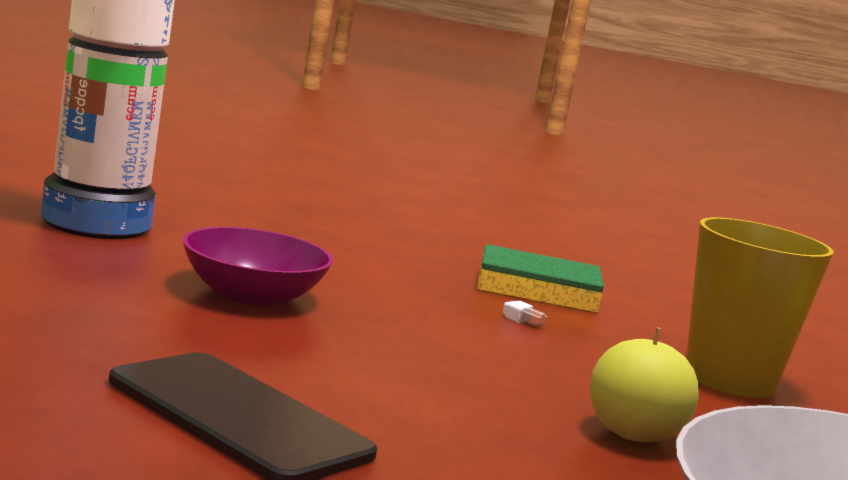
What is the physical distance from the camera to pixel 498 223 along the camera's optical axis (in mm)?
1263

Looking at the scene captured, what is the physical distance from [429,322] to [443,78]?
1.523 metres

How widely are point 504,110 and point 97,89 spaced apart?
122.8 cm

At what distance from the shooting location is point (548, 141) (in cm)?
185.4

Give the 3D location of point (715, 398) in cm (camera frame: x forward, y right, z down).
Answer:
(85.8, 19.7, 10.7)

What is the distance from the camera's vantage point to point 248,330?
32.37 inches

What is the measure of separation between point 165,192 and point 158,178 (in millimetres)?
52

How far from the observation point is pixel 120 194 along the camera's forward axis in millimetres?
962

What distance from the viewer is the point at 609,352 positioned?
751 millimetres

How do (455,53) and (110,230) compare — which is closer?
(110,230)

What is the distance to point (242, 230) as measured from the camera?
3.063ft

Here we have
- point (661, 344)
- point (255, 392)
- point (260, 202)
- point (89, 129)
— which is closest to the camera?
point (255, 392)

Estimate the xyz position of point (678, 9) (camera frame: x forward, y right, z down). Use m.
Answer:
(3.914, 0.785, -0.711)

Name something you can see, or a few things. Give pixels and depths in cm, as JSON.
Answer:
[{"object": "can", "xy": [96, 211], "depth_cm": 95.2}, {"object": "bowl", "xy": [257, 256], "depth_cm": 93.3}]

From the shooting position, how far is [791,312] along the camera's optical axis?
855 millimetres

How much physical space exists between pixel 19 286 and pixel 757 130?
1.916m

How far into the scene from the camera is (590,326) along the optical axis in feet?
3.186

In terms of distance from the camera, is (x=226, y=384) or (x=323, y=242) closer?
(x=226, y=384)
